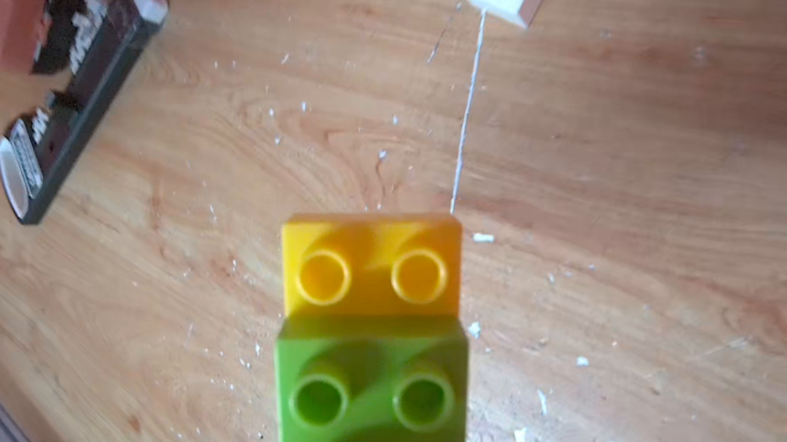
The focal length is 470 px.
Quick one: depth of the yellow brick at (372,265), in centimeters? 7.7 centimeters
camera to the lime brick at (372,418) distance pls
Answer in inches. 2.9 inches
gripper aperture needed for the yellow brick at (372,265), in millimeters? 15 millimeters
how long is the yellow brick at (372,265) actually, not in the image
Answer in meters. 0.029 meters
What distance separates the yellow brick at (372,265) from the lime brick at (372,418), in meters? 0.023 meters
